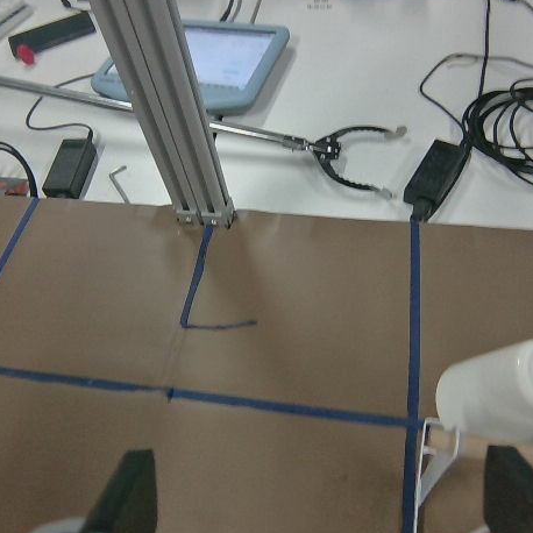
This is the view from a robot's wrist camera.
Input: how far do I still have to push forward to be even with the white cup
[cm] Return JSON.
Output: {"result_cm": 19.0}
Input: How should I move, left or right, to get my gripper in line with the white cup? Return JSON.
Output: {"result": "right"}
